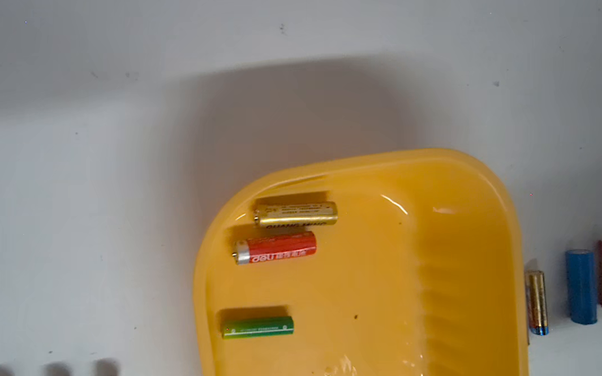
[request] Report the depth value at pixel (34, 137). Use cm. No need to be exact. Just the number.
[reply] 19
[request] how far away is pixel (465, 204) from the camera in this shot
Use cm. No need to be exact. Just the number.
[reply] 23
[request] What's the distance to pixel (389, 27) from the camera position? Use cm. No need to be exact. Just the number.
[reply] 26
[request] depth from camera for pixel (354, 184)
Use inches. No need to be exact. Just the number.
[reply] 10
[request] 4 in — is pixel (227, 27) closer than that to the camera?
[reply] Nope
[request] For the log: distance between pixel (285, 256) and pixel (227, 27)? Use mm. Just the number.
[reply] 128
